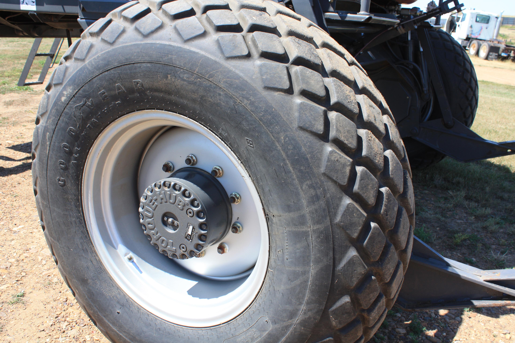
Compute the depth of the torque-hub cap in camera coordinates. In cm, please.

153 cm.

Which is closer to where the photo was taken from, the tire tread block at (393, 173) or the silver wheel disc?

The tire tread block.

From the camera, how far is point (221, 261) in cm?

166 cm.

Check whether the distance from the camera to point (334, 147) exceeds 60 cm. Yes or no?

Yes.

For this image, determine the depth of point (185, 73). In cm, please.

137 cm.

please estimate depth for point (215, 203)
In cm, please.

154 cm.

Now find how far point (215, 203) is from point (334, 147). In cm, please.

44 cm.

